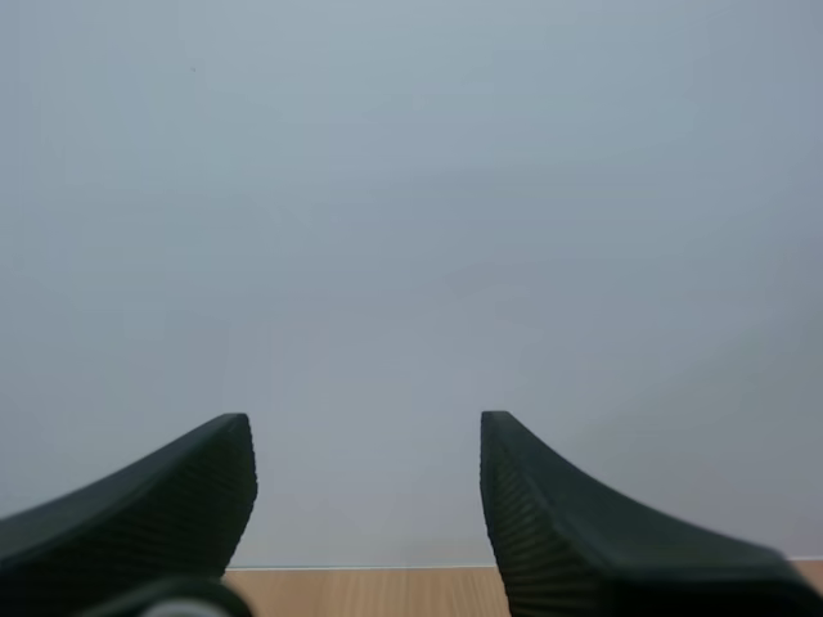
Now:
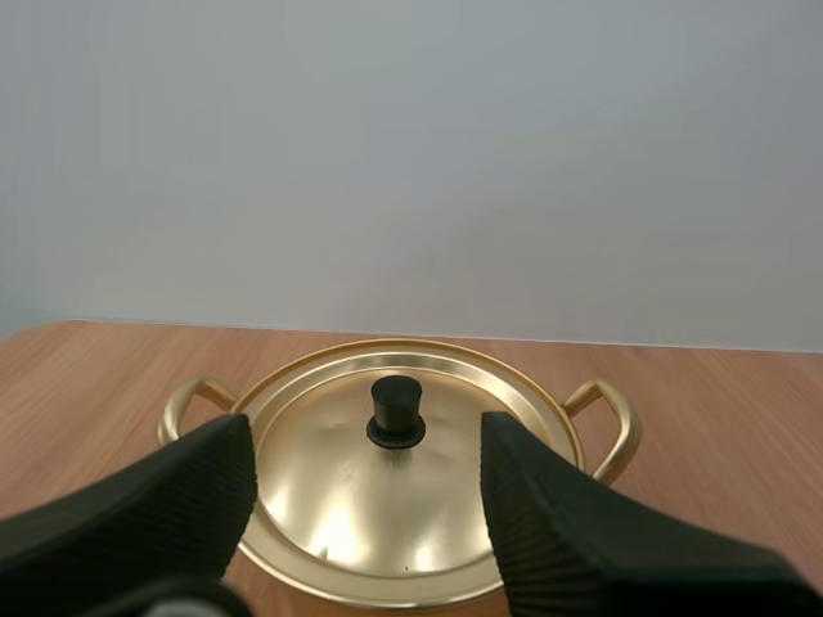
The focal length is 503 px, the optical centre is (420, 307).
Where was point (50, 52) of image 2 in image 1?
[77, 357]
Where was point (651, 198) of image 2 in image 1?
[742, 431]
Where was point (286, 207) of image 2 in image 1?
[333, 467]
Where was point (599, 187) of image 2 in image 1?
[681, 425]
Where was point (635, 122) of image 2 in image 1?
[720, 365]
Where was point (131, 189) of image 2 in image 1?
hidden
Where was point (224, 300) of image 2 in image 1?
[277, 544]
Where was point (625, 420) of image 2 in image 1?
out of view
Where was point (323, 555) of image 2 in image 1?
out of view
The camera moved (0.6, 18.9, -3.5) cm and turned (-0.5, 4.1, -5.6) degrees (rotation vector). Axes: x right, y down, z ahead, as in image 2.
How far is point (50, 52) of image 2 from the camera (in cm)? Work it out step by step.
In image 1: (77, 357)
Lens distortion: small
With the camera's turn undone = (77, 357) rotated by (0.5, -4.1, 5.6) degrees = (18, 318)
Disparity in y = 318 - 52 = 266 px
Pixels from centre = 318 - 307 = 11 px
Depth = (focal length * move down - pixels from centre * move ahead) / disparity = (503 * 18.9 - 11 * (-3.5)) / 266 = (9506.7 - (-38.5)) / 266 = 9545.2 / 266 = 35.9 cm
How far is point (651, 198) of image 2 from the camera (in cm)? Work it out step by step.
In image 1: (742, 431)
Lens distortion: small
With the camera's turn undone = (742, 431) rotated by (0.5, -4.1, 5.6) degrees = (680, 449)
Disparity in y = 449 - 198 = 251 px
Pixels from centre = 449 - 307 = 142 px
Depth = (focal length * move down - pixels from centre * move ahead) / disparity = (503 * 18.9 - 142 * (-3.5)) / 251 = (9506.7 - (-497)) / 251 = 10003.7 / 251 = 39.9 cm
